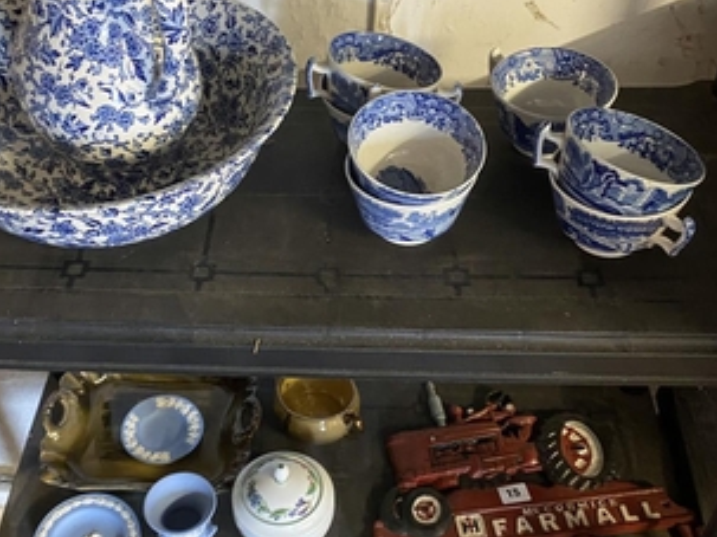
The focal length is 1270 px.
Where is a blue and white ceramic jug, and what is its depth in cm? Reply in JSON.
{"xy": [93, 5], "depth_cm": 87.1}
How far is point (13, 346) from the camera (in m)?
0.941
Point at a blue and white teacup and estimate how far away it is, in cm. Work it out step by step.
Position in the image: (621, 162)
Opposite edges: (535, 140), (701, 180)
Span in the image = √((701 - 535)² + (180 - 140)²) = 171 px
True span ≈ 12.8 cm
Distance = focal length · true span / span in the image = 1270 · 12.8 / 171 = 95.1 cm
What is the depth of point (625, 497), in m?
1.178
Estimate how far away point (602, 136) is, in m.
0.977
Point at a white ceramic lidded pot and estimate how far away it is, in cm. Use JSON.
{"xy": [282, 505], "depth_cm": 114.3}
